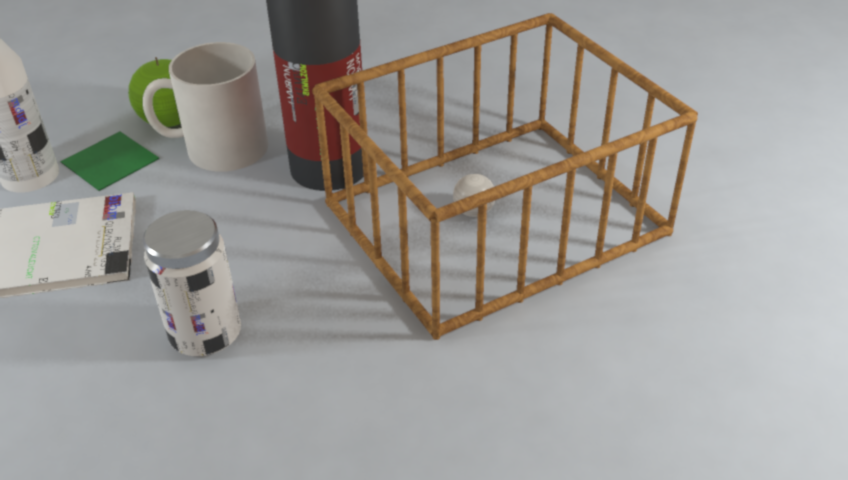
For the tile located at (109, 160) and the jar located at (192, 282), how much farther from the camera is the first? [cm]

Just about 28.4 cm.

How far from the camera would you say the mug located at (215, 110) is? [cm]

96.7 cm or so.

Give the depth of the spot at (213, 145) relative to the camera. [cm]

Its depth is about 99.7 cm.

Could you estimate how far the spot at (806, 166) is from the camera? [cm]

The spot at (806, 166) sits about 100.9 cm away.

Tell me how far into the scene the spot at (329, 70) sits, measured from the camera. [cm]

Its depth is about 89.5 cm.

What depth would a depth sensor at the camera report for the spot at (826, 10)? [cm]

127.6 cm.

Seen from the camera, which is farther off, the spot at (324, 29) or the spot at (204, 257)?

The spot at (324, 29), it's more distant.

